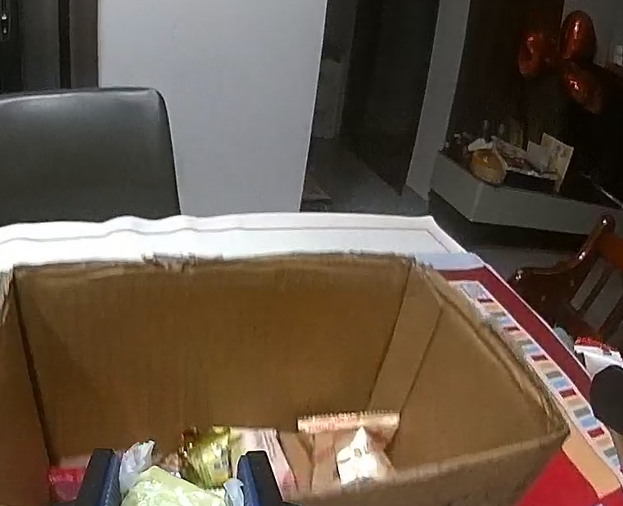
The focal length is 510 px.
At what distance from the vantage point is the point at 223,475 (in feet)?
0.92

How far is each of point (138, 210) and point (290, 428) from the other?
23.13 inches

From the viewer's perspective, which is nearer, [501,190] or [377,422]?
[377,422]

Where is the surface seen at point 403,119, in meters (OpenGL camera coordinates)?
(0.580, 0.804, -2.963)

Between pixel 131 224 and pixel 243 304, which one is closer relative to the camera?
pixel 243 304

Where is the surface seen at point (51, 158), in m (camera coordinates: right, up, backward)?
(-0.417, 0.171, -0.747)

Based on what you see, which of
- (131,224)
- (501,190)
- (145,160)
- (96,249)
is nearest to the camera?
(96,249)

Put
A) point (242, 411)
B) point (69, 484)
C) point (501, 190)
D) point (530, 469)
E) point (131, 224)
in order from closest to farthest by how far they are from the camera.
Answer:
point (530, 469) → point (69, 484) → point (242, 411) → point (131, 224) → point (501, 190)

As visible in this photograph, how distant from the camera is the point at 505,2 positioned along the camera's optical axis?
7.286ft

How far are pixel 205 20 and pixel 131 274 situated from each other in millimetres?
1132

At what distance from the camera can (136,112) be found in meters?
0.80

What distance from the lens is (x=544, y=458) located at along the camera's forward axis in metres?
0.18

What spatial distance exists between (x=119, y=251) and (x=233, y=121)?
0.90 meters

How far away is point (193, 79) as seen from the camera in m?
1.25

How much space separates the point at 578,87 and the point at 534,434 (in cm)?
262.2

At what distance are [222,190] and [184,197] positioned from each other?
0.11 metres

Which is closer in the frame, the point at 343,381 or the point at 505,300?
the point at 343,381

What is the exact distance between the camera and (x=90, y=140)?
2.531 feet

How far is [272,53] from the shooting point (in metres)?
1.29

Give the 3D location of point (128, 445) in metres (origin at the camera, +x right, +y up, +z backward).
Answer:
(-0.115, -0.123, -0.290)

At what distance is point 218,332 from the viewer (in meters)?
0.27

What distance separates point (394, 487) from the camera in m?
0.15

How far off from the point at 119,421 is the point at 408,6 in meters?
3.08
